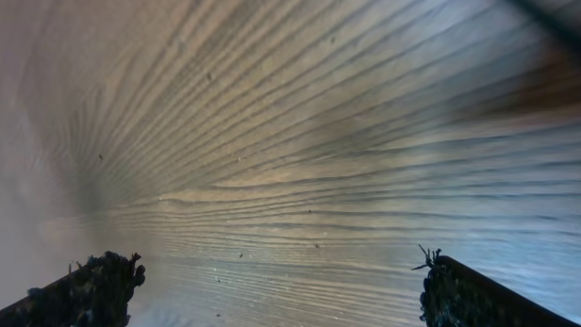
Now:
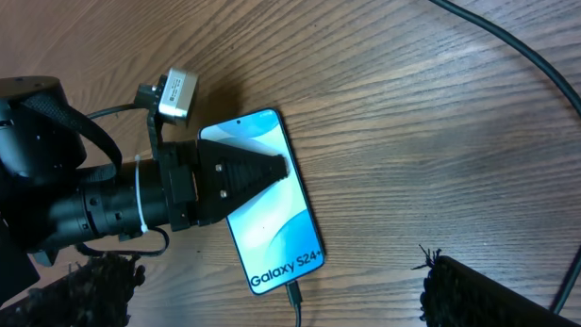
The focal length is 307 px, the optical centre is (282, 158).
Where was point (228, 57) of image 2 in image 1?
[207, 91]
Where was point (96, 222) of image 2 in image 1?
moved
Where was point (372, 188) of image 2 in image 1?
hidden
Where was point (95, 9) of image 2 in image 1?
[45, 30]
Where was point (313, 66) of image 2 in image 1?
[336, 108]
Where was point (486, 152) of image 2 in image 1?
out of view
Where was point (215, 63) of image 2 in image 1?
[192, 100]
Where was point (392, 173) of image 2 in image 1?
hidden
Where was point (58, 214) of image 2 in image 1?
out of view
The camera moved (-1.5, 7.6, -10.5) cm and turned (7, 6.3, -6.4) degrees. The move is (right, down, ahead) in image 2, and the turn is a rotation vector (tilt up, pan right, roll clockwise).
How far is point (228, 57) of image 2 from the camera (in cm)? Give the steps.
In image 1: (207, 91)
Lens distortion: small
With the camera's turn undone = (207, 91) rotated by (-7, -6.3, 6.4) degrees = (178, 118)
Disparity in y = 118 - 57 = 61 px
Pixels from centre = 118 - 158 = -40 px
Depth = (focal length * move down - pixels from centre * move ahead) / disparity = (307 * 7.6 - (-40) * (-10.5)) / 61 = (2333.2 - 420) / 61 = 1913.2 / 61 = 31.4 cm
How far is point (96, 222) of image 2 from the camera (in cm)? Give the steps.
In image 1: it moved, so can't triangulate
Estimated depth: about 22.4 cm
